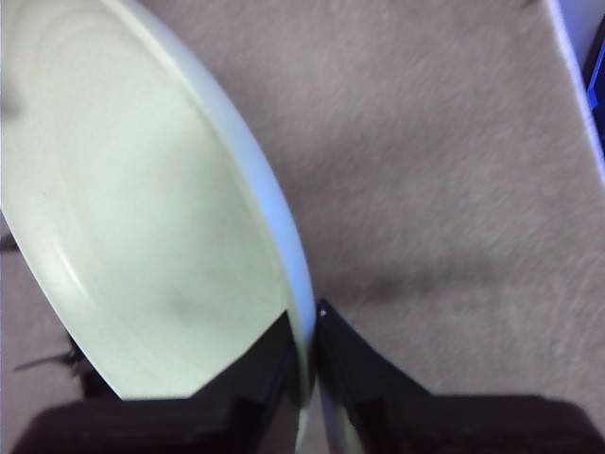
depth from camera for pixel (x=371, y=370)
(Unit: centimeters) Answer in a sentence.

From where the picture was taken, pixel (x=371, y=370) is about 8.7 cm away.

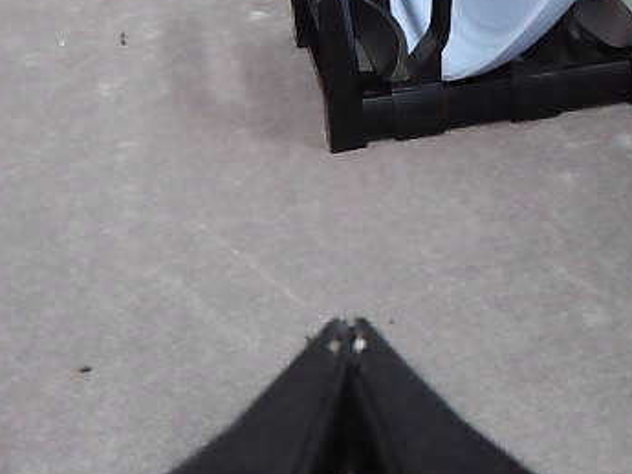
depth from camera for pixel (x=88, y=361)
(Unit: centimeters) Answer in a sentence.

From where the picture was taken, pixel (x=88, y=361) is about 27.7 cm away.

